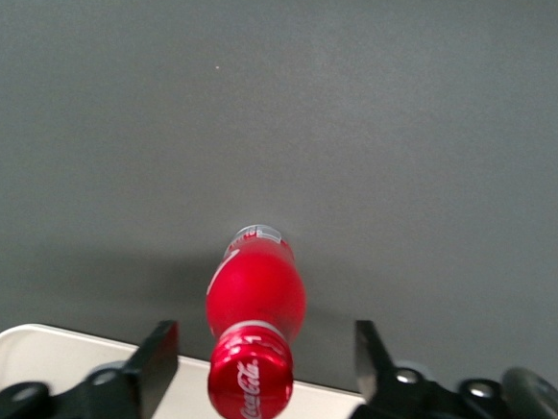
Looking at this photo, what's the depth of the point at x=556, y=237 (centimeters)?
It's about 29.8 centimeters away.
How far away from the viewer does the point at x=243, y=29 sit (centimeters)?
Somewhere near 26.6 centimeters.
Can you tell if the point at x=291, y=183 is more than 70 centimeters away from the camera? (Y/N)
N
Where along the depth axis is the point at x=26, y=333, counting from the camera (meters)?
Roughly 0.278 meters.
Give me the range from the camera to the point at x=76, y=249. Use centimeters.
Depth: 27.7 centimeters.
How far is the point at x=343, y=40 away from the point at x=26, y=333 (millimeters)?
The distance is about 321 millimeters.
